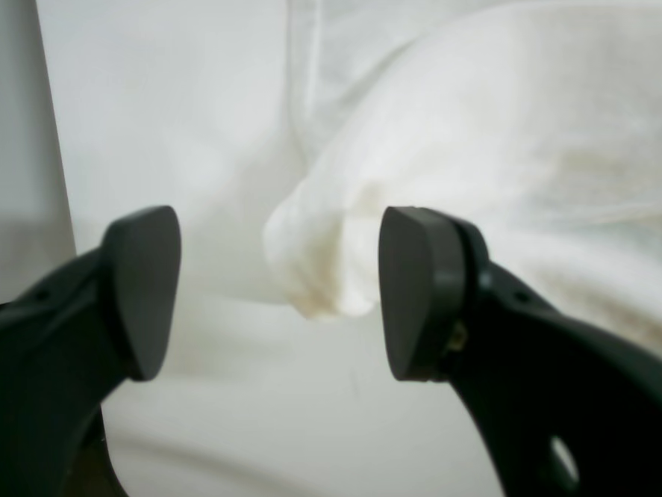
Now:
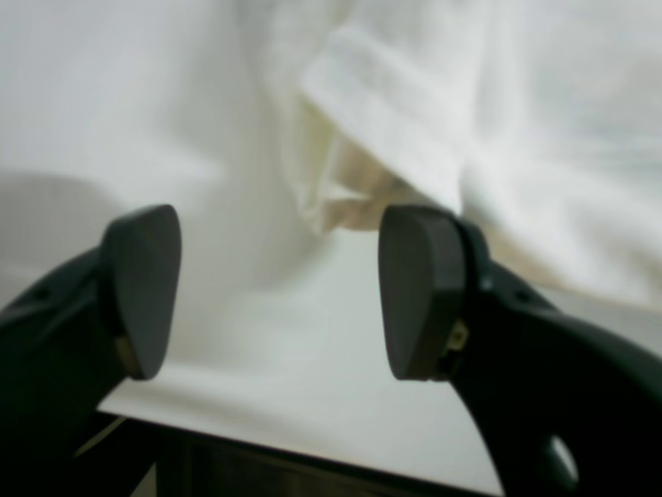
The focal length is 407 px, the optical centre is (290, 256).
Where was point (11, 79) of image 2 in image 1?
[301, 297]
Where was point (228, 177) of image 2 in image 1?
hidden
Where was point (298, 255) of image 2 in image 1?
hidden
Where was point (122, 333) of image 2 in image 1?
on the gripper
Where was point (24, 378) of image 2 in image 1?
on the gripper
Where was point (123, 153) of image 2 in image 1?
hidden
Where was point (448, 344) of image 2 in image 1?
on the gripper
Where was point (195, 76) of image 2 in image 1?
hidden
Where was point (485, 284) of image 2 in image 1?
on the gripper
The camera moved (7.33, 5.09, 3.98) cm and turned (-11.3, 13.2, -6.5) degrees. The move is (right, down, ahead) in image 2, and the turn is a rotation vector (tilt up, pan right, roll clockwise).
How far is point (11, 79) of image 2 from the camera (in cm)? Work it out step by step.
Same point in image 1: (301, 297)
Lens distortion: small
Corrected for the turn = (301, 297) rotated by (11.3, -13.2, 6.5) degrees = (206, 212)
Disparity in x = 206 - 11 = 195 px
Pixels from centre = 206 - 290 = -84 px
Depth = (focal length * move right - pixels from centre * move ahead) / disparity = (407 * 7.33 - (-84) * 3.98) / 195 = (2983.31 - (-334.32)) / 195 = 3317.63 / 195 = 17.0 cm
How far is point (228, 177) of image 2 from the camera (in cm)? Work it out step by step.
Same point in image 1: hidden, so can't triangulate
Estimated depth ~ 14.9 cm
